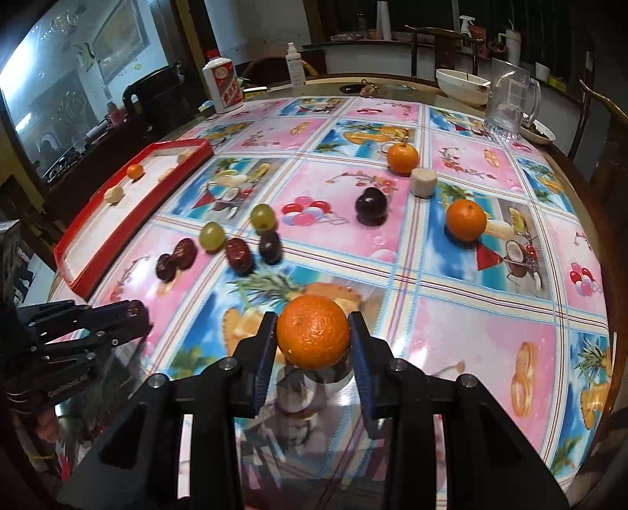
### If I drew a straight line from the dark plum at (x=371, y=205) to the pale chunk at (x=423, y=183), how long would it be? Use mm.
I'd say 61 mm.

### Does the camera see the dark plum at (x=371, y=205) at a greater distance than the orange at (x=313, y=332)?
yes

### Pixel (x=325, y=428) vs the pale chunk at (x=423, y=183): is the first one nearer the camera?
yes

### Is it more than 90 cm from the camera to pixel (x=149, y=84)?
no

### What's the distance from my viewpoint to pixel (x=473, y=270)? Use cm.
The depth is 15.7 cm.

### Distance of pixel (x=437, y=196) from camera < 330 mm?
yes

